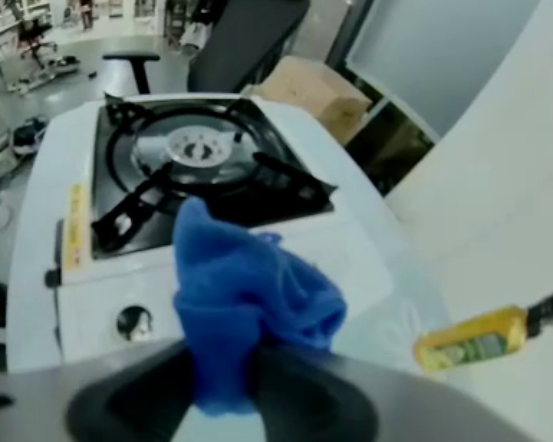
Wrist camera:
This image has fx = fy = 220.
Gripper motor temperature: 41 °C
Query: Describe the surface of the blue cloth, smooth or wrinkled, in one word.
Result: wrinkled
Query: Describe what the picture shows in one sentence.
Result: A gripper holds a blue cloth in front of a portable gas stove, with a yellow bottle to the right and a cardboard box and office chair behind.
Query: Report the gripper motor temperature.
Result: 41 °C
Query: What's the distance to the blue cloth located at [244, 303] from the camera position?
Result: 9.7 cm.
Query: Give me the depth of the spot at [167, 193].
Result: 15.5 cm.
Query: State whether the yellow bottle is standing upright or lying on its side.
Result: lying on its side
